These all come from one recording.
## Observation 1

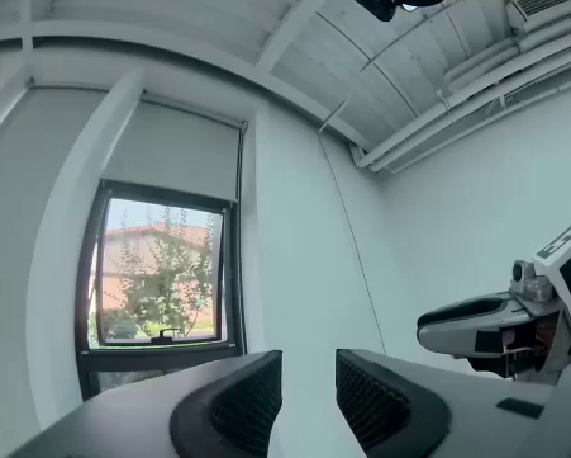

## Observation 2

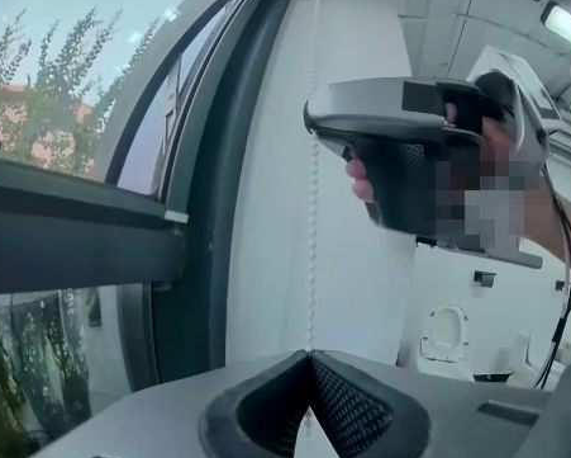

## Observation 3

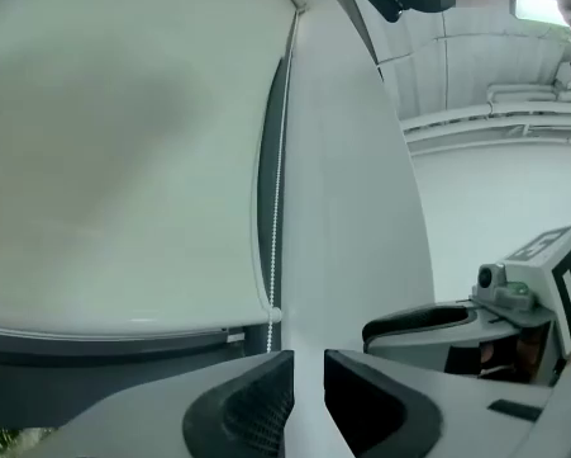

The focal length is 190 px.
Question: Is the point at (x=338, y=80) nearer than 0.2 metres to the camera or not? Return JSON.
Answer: {"estimate": false}

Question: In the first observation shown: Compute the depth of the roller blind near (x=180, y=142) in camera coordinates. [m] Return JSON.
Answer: {"estimate_m": 1.105}

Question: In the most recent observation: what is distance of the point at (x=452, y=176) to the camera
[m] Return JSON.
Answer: {"estimate_m": 1.481}

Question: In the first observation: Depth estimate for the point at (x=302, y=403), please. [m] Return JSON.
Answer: {"estimate_m": 0.641}

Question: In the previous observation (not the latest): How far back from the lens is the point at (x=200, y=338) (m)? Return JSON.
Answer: {"estimate_m": 0.231}

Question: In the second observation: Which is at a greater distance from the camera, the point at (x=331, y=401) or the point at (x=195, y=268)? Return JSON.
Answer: {"estimate": "point at (x=195, y=268)"}

